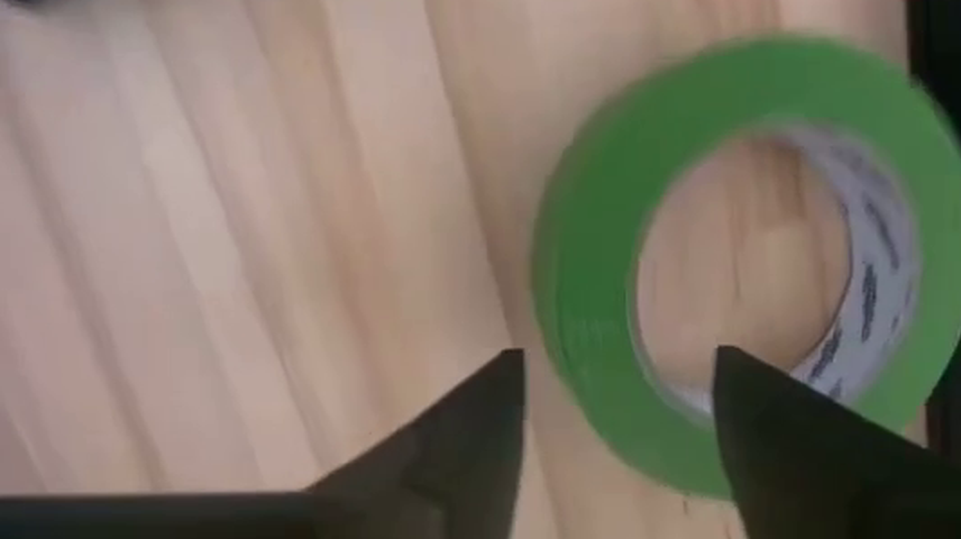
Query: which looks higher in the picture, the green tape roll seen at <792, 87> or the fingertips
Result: the green tape roll seen at <792, 87>
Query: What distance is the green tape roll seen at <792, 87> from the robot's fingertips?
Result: ~3.2 in
